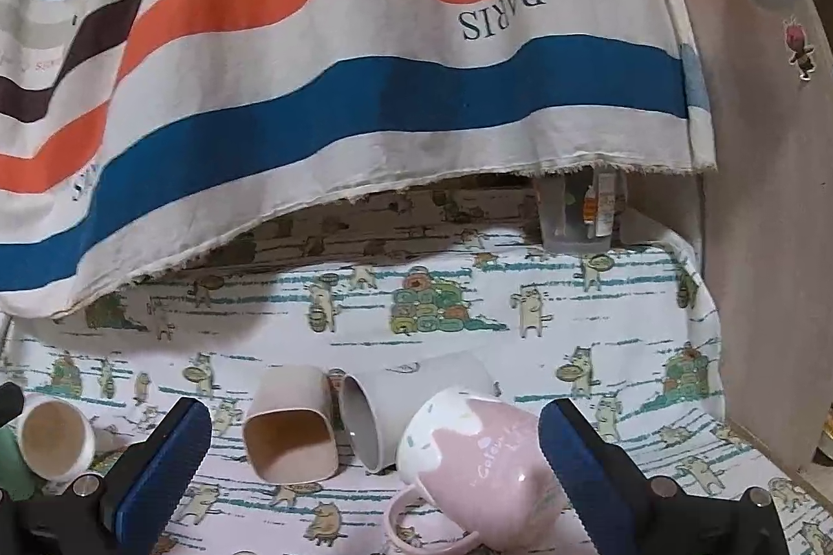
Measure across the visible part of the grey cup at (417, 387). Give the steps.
Real span ≈ 12.9 cm
Edges: (349, 433), (471, 352)
Apparent span = √((471 - 349)² + (433 - 352)²) = 146 px
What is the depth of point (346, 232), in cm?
49.9
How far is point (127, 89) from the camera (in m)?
0.27
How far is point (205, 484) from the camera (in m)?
0.28
